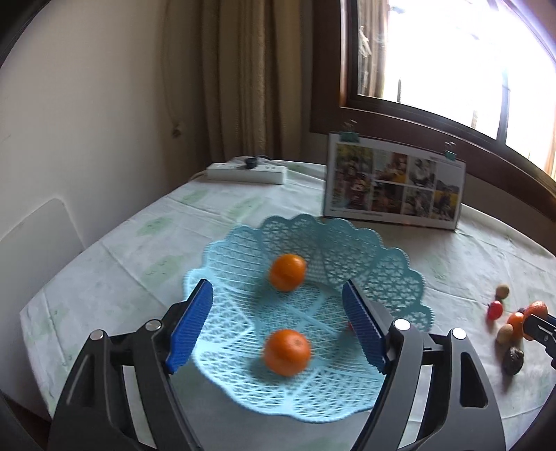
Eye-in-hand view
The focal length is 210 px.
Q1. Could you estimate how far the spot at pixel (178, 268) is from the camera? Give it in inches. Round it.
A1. about 10 inches

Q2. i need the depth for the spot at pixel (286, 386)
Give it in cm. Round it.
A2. about 13 centimetres

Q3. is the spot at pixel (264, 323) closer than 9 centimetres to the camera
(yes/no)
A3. no

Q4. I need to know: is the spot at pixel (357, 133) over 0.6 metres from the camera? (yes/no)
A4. no

